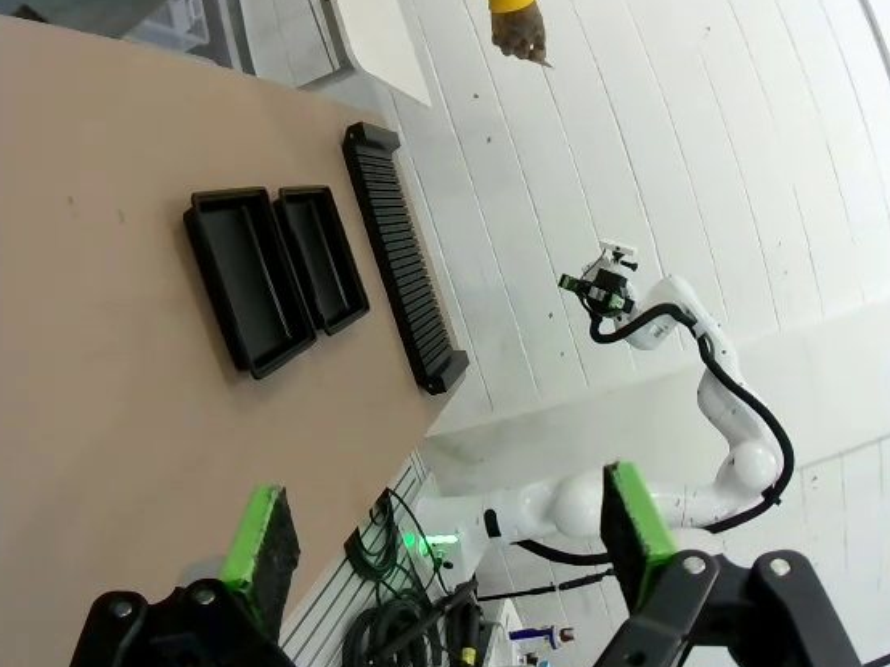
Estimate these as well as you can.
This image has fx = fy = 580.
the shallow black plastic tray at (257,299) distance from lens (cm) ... 61.0
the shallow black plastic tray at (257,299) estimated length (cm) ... 18.9
